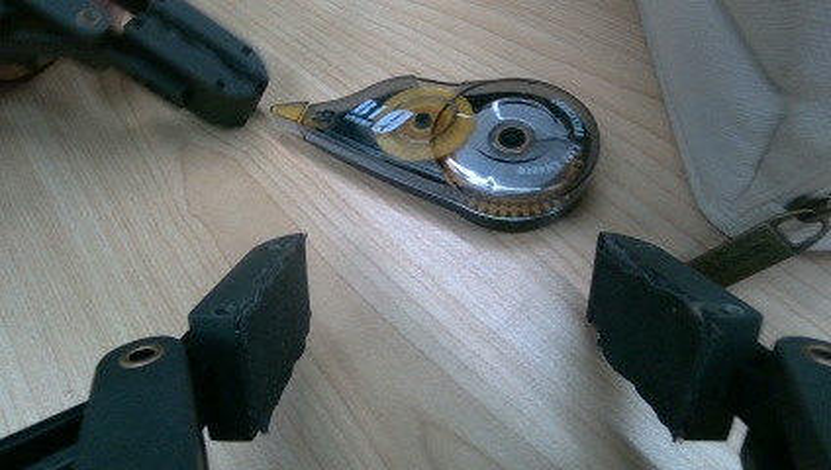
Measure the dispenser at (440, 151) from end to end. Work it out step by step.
Real size ≈ 8.3 cm
Opposite edges: (319, 148), (597, 157)
Size in the image = √((597 - 319)² + (157 - 148)²) = 278 px
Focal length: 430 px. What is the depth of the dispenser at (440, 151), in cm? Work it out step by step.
Depth = focal length × real size / size in the image = 430 × 8.3 / 278 = 12.8 cm
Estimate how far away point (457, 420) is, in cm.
9.8
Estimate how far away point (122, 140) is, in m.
0.159
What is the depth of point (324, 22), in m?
0.184
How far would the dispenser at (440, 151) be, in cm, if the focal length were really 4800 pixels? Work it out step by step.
Depth = focal length × real size / size in the image = 4800 × 8.3 / 278 = 143.3 cm
